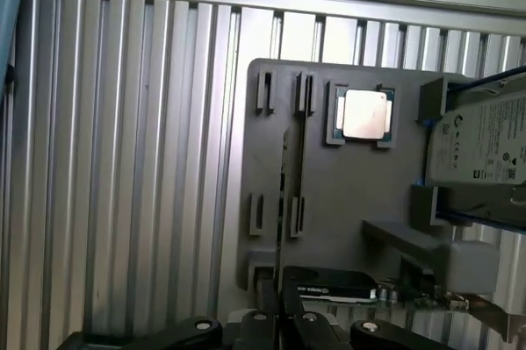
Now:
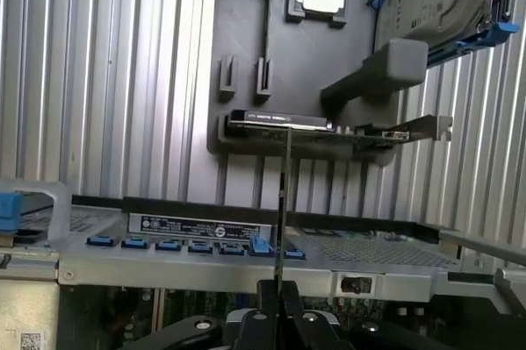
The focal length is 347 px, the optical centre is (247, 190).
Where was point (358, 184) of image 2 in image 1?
[405, 318]
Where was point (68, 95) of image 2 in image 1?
[92, 232]
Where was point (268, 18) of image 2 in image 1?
[303, 146]
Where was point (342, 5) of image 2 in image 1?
[387, 129]
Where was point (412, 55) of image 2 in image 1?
[479, 265]
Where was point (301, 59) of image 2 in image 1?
[341, 187]
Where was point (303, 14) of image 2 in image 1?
[343, 141]
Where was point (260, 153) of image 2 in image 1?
hidden
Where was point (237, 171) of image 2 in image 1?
hidden
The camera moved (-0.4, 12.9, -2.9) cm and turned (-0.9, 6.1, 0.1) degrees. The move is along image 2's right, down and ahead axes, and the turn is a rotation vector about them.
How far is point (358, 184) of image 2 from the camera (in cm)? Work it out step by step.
Match in image 1: (405, 318)
Lens distortion: small
With the camera's turn undone = (405, 318) rotated by (0.9, -6.1, -0.1) degrees = (362, 307)
Shift in y = 307 - 184 = 123 px
Pixels from centre = 307 - 190 = 117 px
Depth = (focal length * move down - pixels from centre * move ahead) / shift = (347 * 12.9 - 117 * (-2.9)) / 123 = (4476.3 - (-339.3)) / 123 = 4815.6 / 123 = 39.2 cm
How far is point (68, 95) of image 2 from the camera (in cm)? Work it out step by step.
Match in image 1: (92, 232)
Lens distortion: small
With the camera's turn undone = (92, 232) rotated by (0.9, -6.1, -0.1) degrees = (46, 229)
Shift in y = 229 - 95 = 134 px
Pixels from centre = 229 - 190 = 39 px
Depth = (focal length * move down - pixels from centre * move ahead) / shift = (347 * 12.9 - 39 * (-2.9)) / 134 = (4476.3 - (-113.1)) / 134 = 4589.4 / 134 = 34.2 cm
